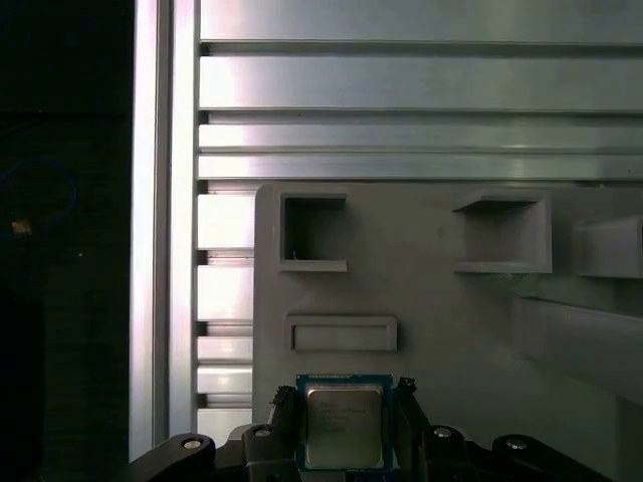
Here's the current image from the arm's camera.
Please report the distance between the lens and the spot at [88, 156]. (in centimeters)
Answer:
I'd say 108.5 centimeters.
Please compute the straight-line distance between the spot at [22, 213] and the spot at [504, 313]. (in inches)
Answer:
That's roughly 49.8 inches.
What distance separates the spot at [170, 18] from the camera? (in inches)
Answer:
About 9.1 inches.
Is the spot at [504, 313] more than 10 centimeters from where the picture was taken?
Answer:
yes
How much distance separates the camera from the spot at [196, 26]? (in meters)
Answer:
0.228 meters.
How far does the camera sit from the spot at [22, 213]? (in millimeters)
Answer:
The depth is 1079 millimeters.
